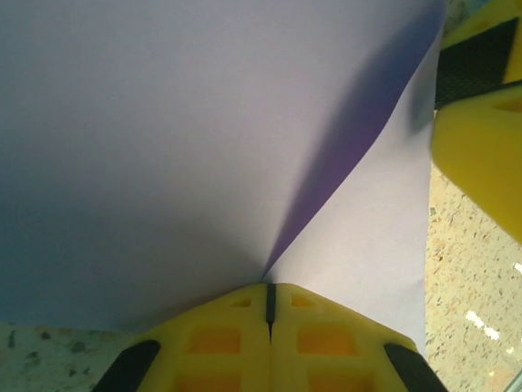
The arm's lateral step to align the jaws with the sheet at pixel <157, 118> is 0.8 in left.
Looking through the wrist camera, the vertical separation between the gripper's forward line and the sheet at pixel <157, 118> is 2.0 in up.
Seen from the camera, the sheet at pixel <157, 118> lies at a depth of 2.6 in.
